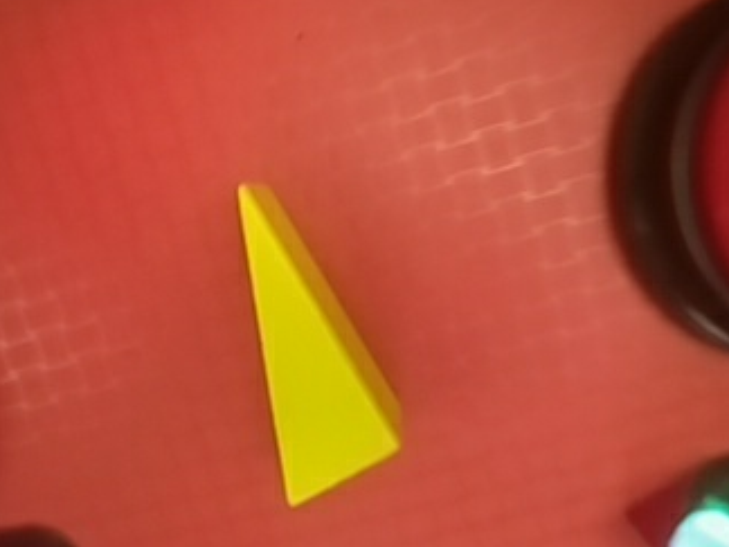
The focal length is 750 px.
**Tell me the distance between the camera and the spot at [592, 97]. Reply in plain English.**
I'd estimate 16.9 cm.

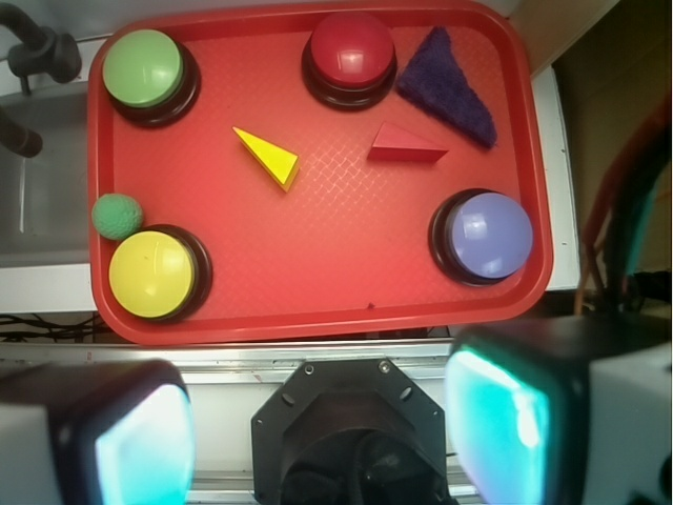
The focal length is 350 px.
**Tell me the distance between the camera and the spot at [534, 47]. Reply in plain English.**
I'd estimate 30.2 cm.

